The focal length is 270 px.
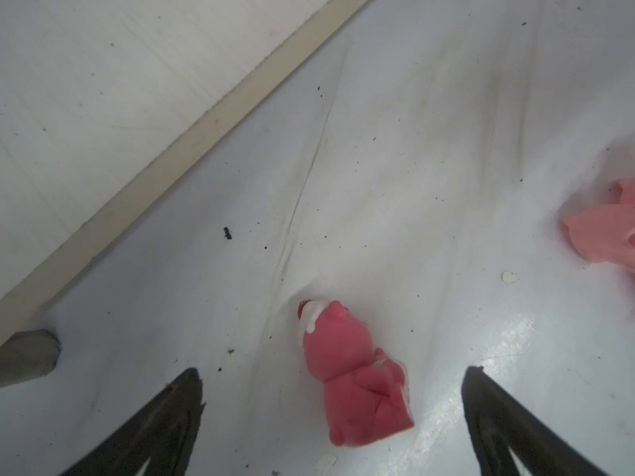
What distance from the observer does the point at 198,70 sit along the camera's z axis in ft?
0.38

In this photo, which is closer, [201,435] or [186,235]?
[201,435]

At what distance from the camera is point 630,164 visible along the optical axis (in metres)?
0.16

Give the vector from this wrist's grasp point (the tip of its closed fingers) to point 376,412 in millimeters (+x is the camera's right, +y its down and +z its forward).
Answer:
(19, 18, 15)

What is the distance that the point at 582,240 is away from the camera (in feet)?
0.46

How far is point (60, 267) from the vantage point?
0.11 meters

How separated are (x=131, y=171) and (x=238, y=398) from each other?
0.12 m

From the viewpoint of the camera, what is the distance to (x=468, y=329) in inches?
5.73

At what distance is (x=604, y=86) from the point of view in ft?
0.55

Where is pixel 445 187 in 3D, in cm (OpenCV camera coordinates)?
(8.1, -3.0, 16.2)

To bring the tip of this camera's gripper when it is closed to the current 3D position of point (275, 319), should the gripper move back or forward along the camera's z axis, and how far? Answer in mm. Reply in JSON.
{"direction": "forward", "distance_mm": 60}

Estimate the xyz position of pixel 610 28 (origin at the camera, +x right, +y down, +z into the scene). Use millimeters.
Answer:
(212, -141, 176)

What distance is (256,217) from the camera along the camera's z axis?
0.17 metres

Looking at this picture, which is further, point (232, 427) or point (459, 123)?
point (459, 123)

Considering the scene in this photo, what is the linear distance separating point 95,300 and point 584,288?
0.933ft

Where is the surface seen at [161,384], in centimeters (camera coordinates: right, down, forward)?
(-8.5, 7.5, 15.4)

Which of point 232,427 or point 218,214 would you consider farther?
point 218,214

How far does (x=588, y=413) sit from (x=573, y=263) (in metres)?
0.07

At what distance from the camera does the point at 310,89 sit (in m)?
0.18

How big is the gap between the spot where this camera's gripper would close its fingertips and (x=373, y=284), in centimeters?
7.0

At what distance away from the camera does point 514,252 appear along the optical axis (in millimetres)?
151

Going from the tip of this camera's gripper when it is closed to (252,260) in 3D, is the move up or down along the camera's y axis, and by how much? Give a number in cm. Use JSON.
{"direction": "up", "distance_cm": 3.6}

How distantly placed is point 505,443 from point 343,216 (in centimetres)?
11.9

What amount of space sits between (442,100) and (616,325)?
15.9 centimetres

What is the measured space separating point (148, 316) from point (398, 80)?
0.696 ft
